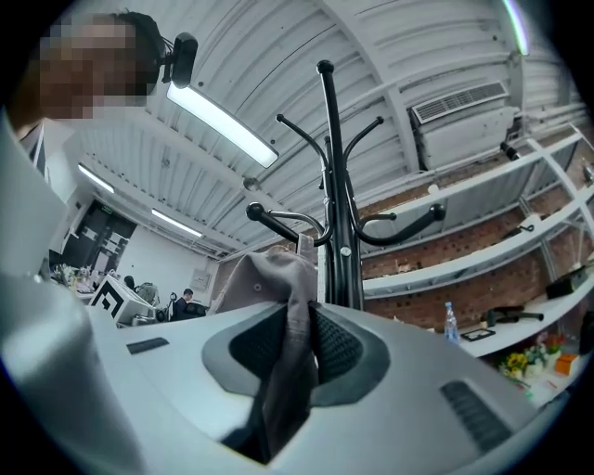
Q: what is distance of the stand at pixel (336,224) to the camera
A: about 19.1 cm
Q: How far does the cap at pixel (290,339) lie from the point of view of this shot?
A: about 9.1 cm
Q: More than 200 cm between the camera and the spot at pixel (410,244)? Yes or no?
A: no
